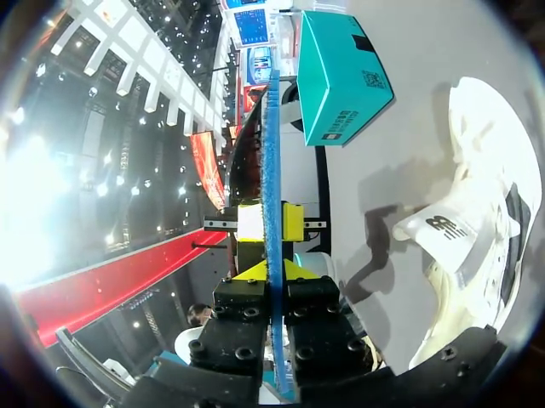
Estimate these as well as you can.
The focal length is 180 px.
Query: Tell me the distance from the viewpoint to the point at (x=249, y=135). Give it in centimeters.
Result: The point at (x=249, y=135) sits about 264 centimetres away.
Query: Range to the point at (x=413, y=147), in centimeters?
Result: Roughly 24 centimetres.
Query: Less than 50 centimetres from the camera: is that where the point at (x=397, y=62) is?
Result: yes
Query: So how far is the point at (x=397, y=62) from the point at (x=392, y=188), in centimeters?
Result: Looks like 26 centimetres.
